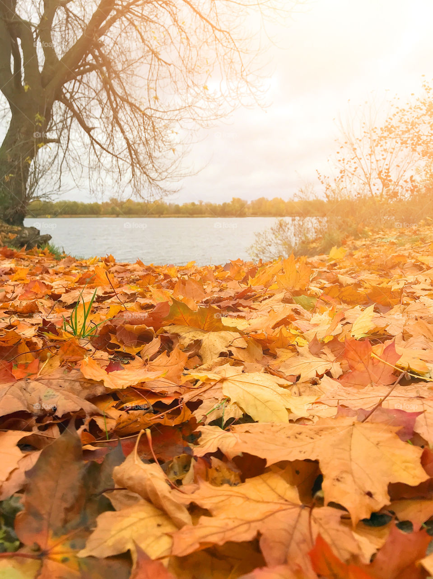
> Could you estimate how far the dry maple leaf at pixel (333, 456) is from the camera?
In this image, the depth of the dry maple leaf at pixel (333, 456) is roughly 30.9 centimeters.
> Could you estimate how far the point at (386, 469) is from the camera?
In this image, the depth of the point at (386, 469) is roughly 30.1 centimeters.
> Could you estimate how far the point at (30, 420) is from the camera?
In this image, the depth of the point at (30, 420) is roughly 40.2 centimeters.
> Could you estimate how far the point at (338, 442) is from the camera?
In this image, the depth of the point at (338, 442) is roughly 31.9 centimeters.
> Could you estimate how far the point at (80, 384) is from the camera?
In this image, the depth of the point at (80, 384) is roughly 43.8 centimeters.
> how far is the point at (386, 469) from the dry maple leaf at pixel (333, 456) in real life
Going straight from the dry maple leaf at pixel (333, 456) to the point at (386, 469) covers 3.4 centimeters.
